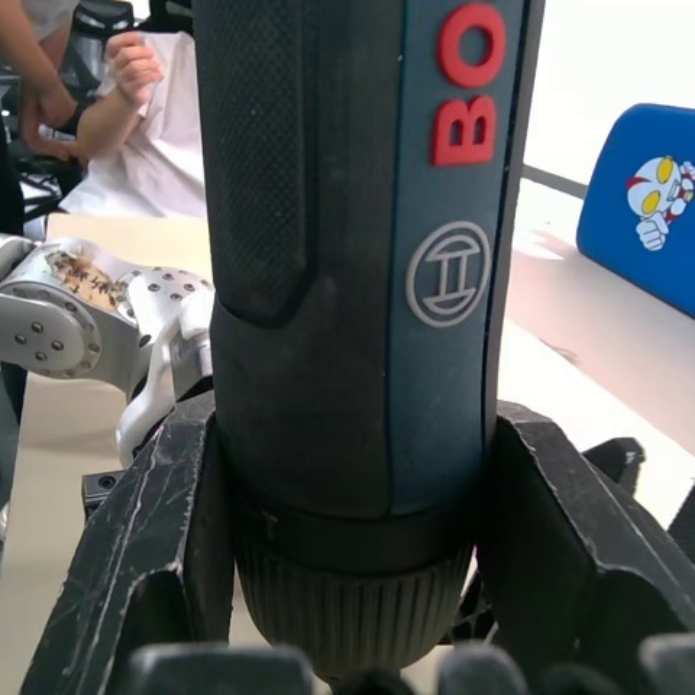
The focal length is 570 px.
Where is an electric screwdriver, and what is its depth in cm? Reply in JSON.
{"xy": [362, 122], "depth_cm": 5.4}
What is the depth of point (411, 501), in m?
0.07
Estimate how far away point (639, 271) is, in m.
0.65
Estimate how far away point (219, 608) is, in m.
0.07
